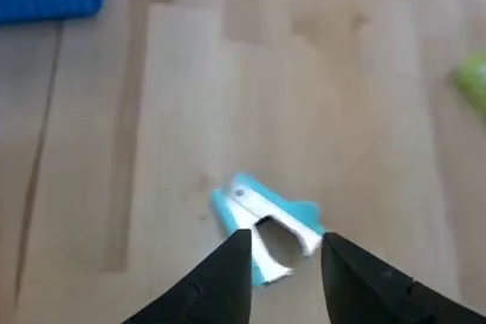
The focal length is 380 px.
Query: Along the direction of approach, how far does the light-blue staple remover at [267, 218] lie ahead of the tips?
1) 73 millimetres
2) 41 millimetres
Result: 1) 73 millimetres
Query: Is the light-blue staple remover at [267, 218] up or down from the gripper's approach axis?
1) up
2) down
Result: 2) down
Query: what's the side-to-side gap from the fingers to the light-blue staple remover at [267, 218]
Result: 3 millimetres left.
